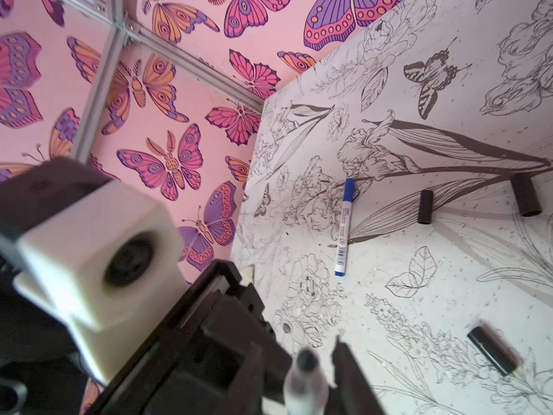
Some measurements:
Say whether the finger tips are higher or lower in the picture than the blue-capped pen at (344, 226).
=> In the picture, the finger tips appear lower than the blue-capped pen at (344, 226).
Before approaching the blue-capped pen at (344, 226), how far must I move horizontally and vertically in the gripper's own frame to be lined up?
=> It's 72 mm right and 90 mm down.
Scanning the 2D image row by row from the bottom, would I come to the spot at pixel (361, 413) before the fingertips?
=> Yes.
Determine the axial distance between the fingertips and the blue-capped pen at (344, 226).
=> I'd say 257 mm.
